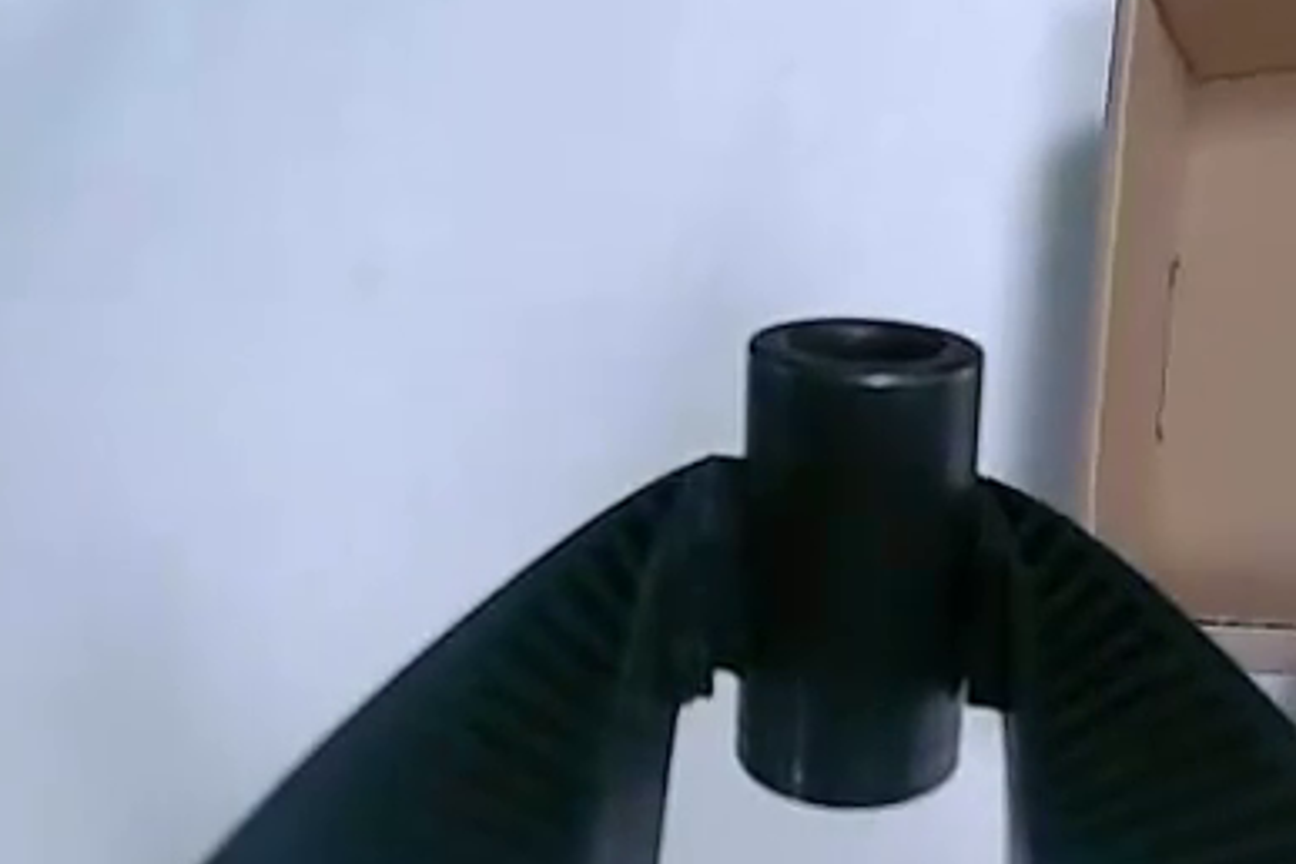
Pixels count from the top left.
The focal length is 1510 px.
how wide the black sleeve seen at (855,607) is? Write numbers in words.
two centimetres
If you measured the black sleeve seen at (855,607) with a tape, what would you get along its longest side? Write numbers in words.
four centimetres
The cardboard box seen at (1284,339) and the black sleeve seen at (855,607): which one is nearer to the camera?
the black sleeve
